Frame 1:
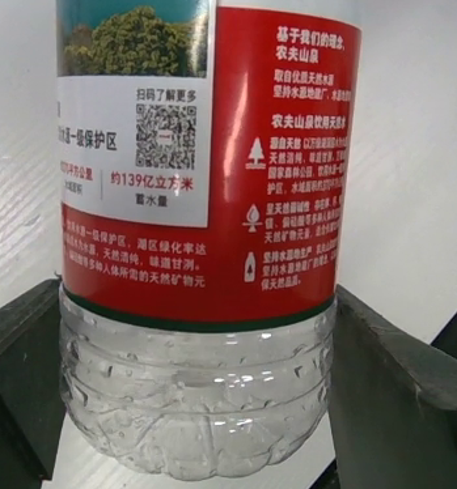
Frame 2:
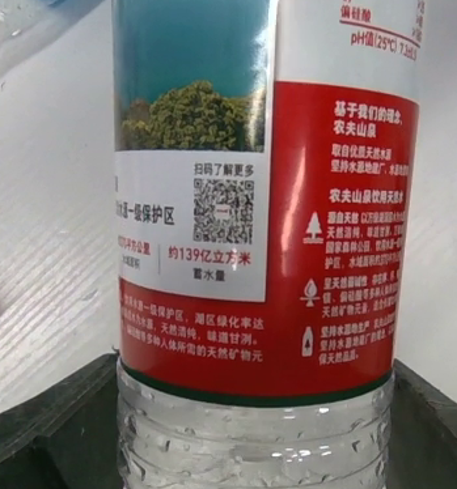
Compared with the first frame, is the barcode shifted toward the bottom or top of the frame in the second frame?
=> Bottom.
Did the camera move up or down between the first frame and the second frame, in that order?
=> Up.
